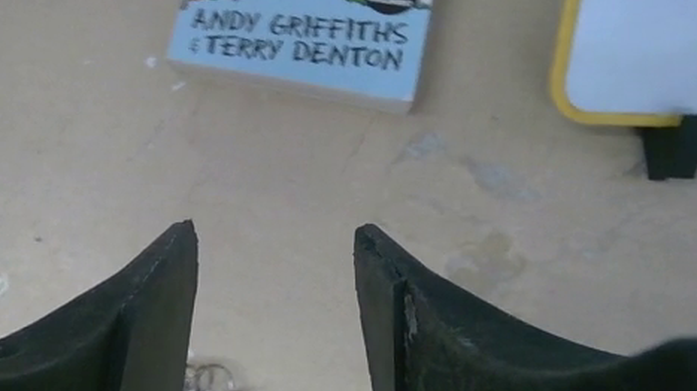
Poking the whiteboard seen at 649,18 so it moves away from the image's vertical centre line: right or left side?
=> left
If this photo were printed mirror-reversed across a two-page spread, which page would the whiteboard seen at 649,18 be on, right or left?
=> left
